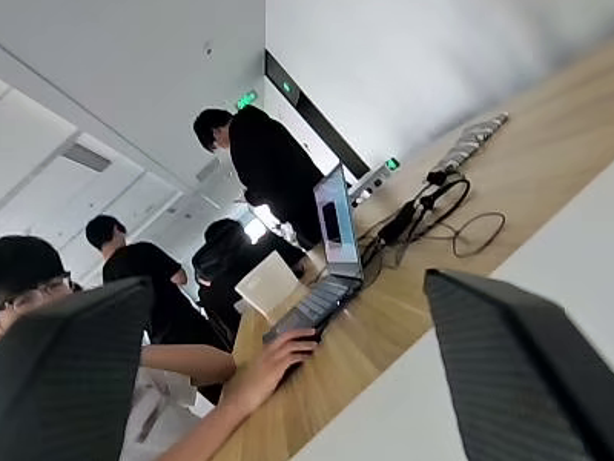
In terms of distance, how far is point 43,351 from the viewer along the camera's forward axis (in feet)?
0.195

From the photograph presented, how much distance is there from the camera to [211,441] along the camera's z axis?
73.4cm

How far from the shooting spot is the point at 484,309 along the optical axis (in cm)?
7.8

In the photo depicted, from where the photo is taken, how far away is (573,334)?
0.070 meters

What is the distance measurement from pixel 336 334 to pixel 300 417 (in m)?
0.191

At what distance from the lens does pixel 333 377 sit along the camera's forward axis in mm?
676

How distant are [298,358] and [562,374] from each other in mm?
763

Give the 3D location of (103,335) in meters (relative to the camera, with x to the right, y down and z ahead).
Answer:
(-0.034, 0.018, 0.074)

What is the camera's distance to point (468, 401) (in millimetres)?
85

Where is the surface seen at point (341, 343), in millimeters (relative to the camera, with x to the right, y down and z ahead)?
(56, 186, 762)

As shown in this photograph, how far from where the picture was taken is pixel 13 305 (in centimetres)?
77.5

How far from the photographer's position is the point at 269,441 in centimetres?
65.3

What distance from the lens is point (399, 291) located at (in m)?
0.763

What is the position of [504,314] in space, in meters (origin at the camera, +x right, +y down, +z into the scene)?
(0.029, 0.013, 0.073)
